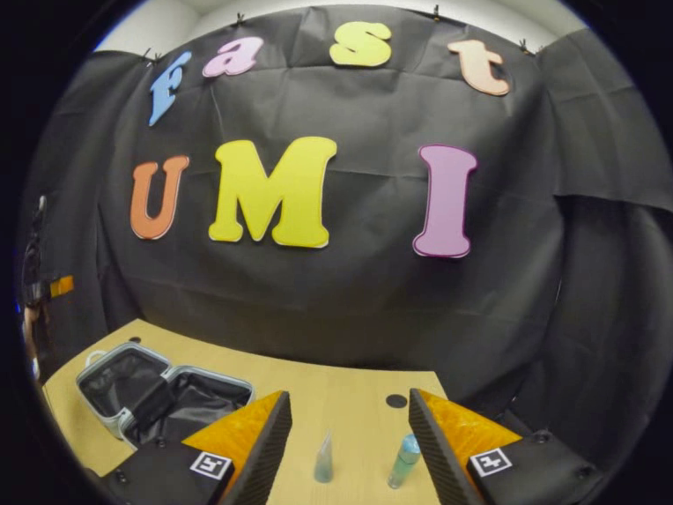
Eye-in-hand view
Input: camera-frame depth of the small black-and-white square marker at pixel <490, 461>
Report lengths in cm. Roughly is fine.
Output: 6
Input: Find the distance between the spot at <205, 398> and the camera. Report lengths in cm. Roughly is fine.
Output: 50
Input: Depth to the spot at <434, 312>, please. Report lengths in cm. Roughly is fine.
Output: 74
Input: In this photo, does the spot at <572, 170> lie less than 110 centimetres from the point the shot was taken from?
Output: yep
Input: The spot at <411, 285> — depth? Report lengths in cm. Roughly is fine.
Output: 74
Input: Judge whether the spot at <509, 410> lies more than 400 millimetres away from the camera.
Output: yep
